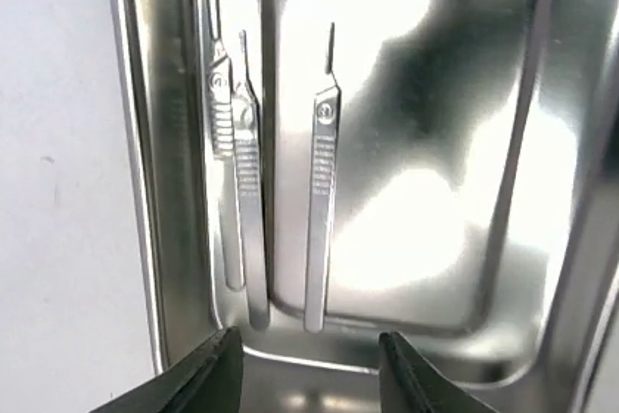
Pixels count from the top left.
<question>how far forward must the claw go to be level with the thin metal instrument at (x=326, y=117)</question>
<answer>About 4 inches.</answer>
